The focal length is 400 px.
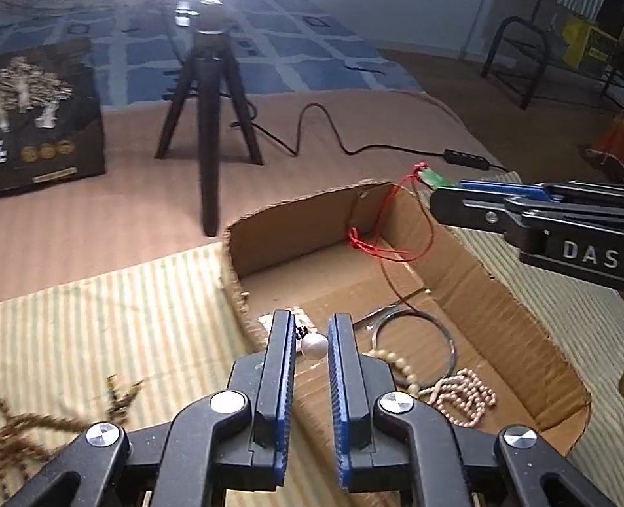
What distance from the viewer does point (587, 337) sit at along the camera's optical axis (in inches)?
13.55

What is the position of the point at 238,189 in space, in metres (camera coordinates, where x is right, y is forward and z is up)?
(-0.075, 0.404, 0.065)

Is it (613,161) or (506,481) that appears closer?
(506,481)

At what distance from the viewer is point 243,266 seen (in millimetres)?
311

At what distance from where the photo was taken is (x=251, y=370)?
0.097 meters

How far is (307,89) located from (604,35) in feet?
6.709

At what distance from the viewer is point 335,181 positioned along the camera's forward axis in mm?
437

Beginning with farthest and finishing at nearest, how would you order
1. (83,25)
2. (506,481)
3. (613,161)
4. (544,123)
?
1. (544,123)
2. (613,161)
3. (83,25)
4. (506,481)

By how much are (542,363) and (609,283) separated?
201 mm

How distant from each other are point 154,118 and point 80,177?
139mm

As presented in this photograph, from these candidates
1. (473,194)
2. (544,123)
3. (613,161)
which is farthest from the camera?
(544,123)

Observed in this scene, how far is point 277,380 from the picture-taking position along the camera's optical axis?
8.9 centimetres

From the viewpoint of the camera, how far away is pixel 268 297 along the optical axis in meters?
0.309

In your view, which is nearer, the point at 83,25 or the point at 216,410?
the point at 216,410

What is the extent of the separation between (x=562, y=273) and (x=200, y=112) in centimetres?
29.4

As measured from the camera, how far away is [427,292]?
34.2 centimetres

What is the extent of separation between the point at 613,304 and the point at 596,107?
2.457m

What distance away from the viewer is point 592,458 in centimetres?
25.2

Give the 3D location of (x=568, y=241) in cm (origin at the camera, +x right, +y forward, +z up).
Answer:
(7.7, 10.4, 0.2)

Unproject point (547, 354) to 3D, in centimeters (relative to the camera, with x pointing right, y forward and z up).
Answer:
(17.4, 25.8, -7.9)

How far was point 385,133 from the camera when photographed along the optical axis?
0.530 meters

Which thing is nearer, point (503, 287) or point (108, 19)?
point (503, 287)

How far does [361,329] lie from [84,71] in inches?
13.10
